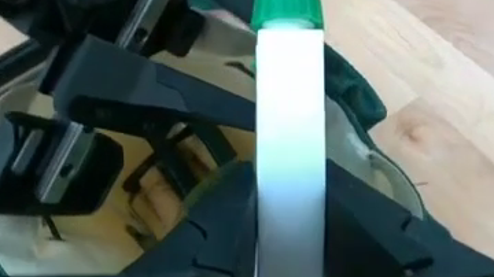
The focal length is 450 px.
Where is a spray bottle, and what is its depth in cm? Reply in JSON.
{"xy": [288, 122], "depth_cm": 8.8}
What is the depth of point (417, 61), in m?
0.322
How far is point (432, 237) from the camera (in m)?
0.067
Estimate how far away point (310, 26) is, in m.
0.091
